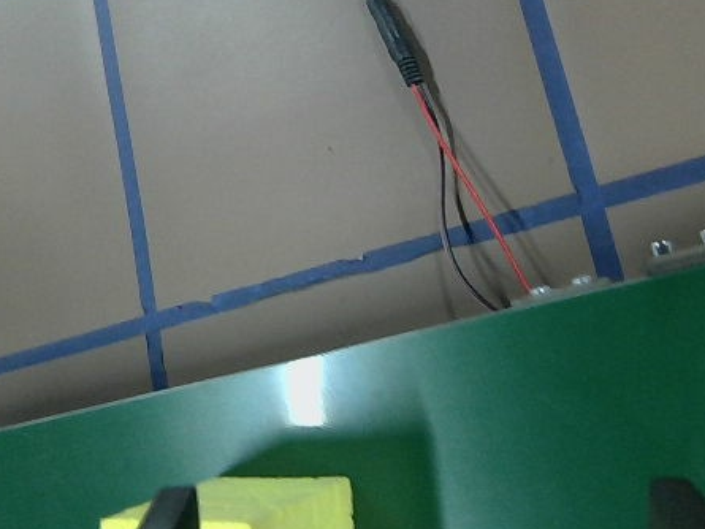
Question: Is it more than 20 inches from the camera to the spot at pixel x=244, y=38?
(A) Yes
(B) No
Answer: B

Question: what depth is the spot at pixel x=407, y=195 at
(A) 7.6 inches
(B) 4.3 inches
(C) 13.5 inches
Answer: C

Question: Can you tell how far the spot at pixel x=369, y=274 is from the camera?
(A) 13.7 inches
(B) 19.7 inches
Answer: A

